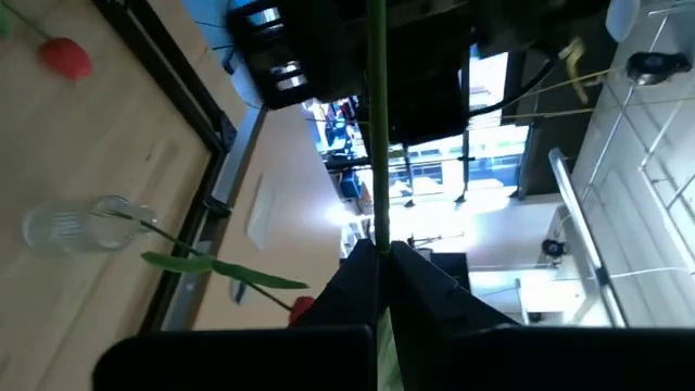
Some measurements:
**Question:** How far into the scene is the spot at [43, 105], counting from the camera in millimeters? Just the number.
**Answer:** 396

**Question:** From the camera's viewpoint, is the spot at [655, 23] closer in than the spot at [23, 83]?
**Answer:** no

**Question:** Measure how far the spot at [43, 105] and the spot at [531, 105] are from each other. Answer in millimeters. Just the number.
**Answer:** 4814

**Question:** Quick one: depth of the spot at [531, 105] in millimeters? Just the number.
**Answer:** 4350

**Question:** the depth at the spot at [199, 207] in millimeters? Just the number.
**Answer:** 630

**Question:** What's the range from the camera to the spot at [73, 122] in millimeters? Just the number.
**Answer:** 428

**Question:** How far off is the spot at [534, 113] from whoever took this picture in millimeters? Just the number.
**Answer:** 4396

